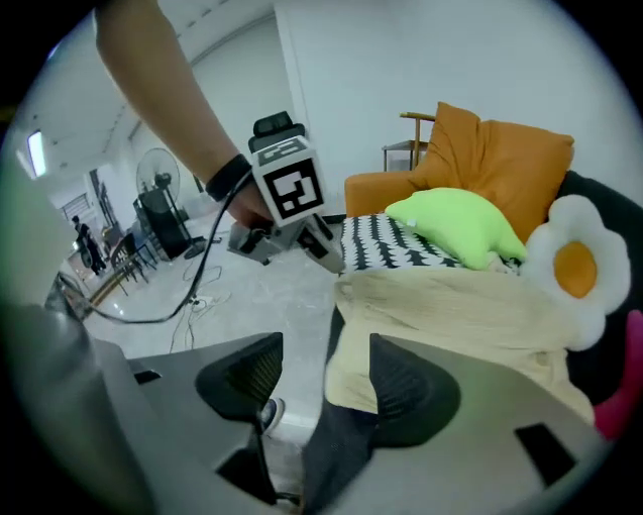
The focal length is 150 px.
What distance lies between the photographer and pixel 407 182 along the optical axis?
0.491 m

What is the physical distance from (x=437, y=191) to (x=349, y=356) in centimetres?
43.5

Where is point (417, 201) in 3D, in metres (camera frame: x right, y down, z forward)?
(0.247, -0.144, 0.340)

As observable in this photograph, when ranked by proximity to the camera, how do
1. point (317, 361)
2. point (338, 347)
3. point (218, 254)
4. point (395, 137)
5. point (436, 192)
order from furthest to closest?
point (218, 254) → point (395, 137) → point (317, 361) → point (436, 192) → point (338, 347)

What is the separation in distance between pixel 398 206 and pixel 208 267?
1.599m

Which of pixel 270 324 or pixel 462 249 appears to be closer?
pixel 462 249

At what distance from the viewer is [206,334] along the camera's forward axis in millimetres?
733

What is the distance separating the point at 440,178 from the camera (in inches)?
15.57

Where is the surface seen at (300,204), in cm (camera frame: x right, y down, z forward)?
(-2.1, -5.3, 14.6)

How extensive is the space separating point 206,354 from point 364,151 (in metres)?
1.554

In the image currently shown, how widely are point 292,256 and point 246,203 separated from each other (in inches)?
40.67

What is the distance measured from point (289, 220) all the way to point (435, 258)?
0.308 metres

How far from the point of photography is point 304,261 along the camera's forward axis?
1116 mm

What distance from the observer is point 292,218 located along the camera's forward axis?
15.3cm

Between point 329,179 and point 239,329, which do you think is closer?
point 239,329

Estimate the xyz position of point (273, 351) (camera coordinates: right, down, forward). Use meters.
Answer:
(-0.032, 0.062, 0.088)

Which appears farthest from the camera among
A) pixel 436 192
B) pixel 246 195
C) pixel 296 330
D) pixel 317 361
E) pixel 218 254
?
pixel 218 254

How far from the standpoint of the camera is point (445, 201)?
0.960 feet

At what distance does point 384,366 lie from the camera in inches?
3.10

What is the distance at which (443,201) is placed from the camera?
0.969ft

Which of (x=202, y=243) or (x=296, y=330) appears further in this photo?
(x=202, y=243)

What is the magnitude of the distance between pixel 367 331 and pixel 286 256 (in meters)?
1.036

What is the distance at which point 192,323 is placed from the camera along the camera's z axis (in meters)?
0.800
